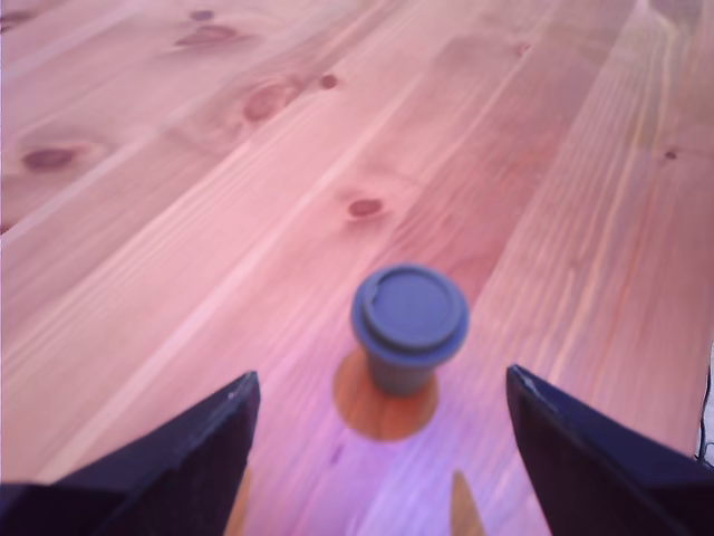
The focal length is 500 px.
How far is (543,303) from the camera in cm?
20.5

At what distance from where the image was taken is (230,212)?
227 mm

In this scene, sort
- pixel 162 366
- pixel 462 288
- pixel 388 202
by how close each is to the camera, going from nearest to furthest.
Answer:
pixel 162 366
pixel 462 288
pixel 388 202

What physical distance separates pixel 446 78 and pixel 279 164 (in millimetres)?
122

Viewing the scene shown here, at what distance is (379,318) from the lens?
14.7cm

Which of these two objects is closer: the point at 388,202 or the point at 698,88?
the point at 388,202

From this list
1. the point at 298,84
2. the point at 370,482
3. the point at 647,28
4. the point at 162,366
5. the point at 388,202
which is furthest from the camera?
the point at 647,28

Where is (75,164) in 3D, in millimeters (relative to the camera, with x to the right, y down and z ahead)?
(-135, -51, 240)

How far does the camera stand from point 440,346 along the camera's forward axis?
0.15m

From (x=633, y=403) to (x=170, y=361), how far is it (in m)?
0.17

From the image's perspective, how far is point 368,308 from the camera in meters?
0.15

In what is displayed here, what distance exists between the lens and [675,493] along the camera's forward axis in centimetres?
6.6

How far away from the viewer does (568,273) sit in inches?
8.48

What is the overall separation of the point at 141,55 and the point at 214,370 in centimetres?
21.6

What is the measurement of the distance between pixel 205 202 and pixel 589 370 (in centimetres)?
17.5

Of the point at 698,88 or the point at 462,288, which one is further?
the point at 698,88

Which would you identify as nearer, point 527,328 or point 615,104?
point 527,328

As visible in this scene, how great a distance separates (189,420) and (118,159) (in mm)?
187

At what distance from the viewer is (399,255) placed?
217 millimetres

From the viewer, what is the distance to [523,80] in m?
0.30

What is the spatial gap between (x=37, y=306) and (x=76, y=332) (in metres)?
0.02

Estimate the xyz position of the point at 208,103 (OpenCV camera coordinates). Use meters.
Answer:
(-0.083, -0.092, 0.274)

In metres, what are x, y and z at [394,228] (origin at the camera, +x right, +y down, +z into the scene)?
(0.015, -0.020, 0.226)
